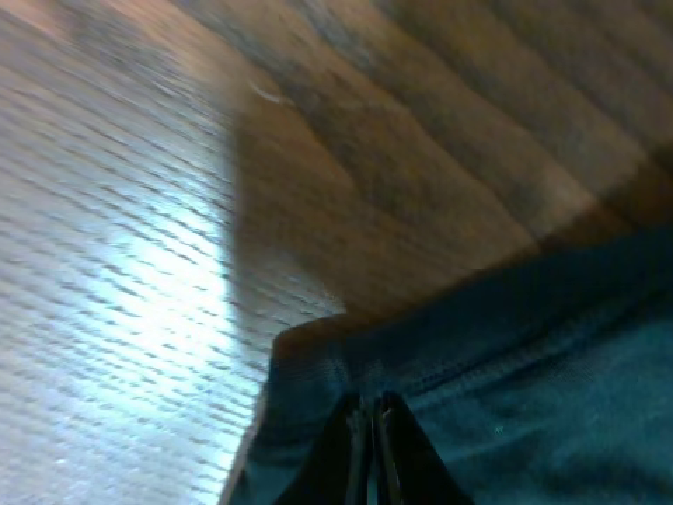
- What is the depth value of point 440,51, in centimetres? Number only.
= 8.9
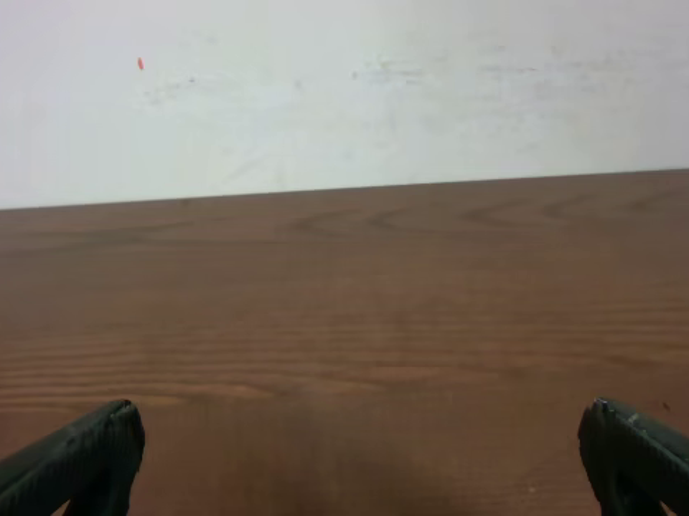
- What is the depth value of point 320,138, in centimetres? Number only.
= 57.1
